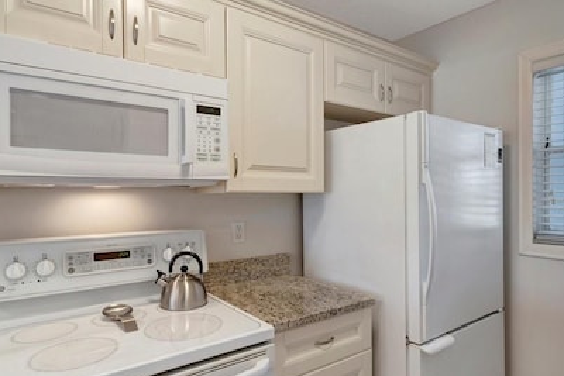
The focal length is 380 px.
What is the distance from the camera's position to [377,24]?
2.39 meters

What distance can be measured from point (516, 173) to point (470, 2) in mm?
996

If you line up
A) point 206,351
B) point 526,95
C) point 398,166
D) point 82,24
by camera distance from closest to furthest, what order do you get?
1. point 206,351
2. point 82,24
3. point 398,166
4. point 526,95

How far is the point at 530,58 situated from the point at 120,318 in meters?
2.26

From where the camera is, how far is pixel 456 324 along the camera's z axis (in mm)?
1615

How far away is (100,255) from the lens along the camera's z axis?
1476 mm

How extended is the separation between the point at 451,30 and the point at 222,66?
61.5 inches

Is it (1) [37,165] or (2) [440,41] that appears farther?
(2) [440,41]

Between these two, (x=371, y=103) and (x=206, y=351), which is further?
(x=371, y=103)

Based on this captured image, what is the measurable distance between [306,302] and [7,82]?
1.26 metres

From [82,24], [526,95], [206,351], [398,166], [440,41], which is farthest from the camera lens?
[440,41]

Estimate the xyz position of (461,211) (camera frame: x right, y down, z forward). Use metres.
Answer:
(0.81, 0.11, 1.64)

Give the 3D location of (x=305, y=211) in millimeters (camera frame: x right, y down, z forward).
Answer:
(139, 138, 2113)

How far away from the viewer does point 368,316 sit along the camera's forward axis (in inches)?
63.4

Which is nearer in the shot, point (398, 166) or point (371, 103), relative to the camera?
point (398, 166)

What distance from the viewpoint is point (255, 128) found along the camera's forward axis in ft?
5.38

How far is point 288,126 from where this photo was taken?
1.74 m

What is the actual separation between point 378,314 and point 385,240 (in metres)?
0.35

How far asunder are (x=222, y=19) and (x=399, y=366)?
163 centimetres

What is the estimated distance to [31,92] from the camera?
1168 millimetres

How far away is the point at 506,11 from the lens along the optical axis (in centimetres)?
202

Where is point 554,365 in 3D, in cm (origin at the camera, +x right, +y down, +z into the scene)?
(138, 90, 179)

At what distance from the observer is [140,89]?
1.32 m
